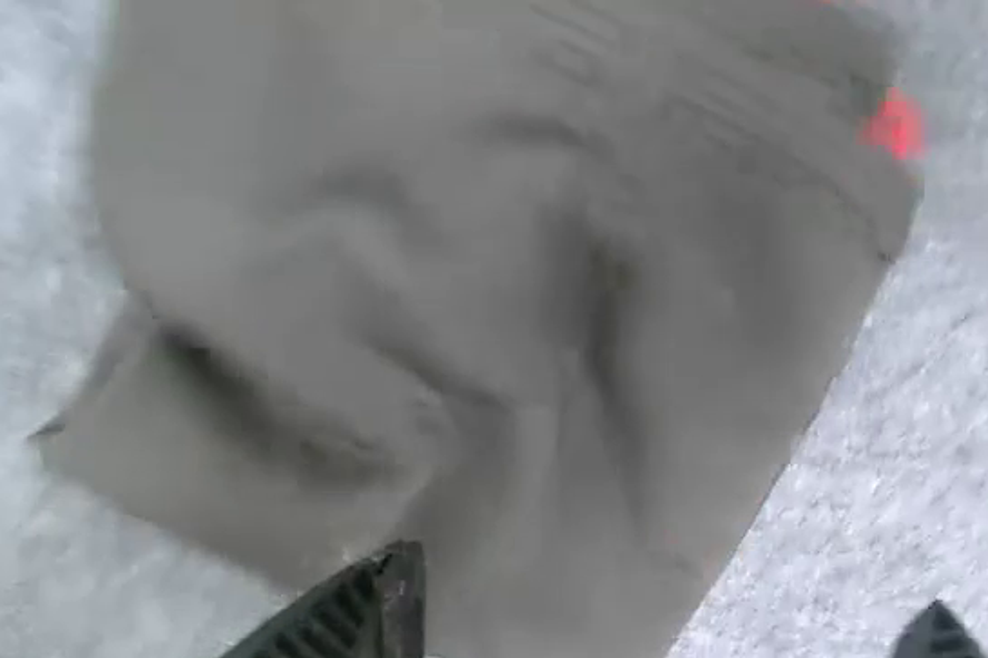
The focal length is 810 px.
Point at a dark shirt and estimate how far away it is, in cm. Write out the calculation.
Position in the image: (490, 309)
Edge pixels: (101, 66), (813, 414)
Span in the image = √((813 − 101)² + (414 − 66)²) = 792 px
True span ≈ 19.9 cm
Depth = focal length × true span ÷ span in the image = 810 × 19.9 ÷ 792 = 20.4 cm
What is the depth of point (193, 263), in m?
0.198
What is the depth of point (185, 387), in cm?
21.0
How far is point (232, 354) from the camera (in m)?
0.206
